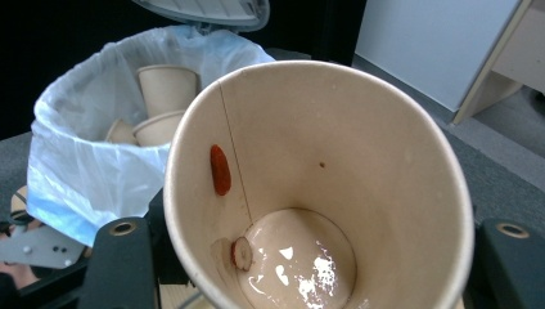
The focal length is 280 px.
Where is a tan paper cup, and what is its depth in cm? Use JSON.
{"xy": [167, 80], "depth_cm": 33.8}
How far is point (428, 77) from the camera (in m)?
1.469
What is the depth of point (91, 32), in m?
1.144
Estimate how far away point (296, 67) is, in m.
0.095
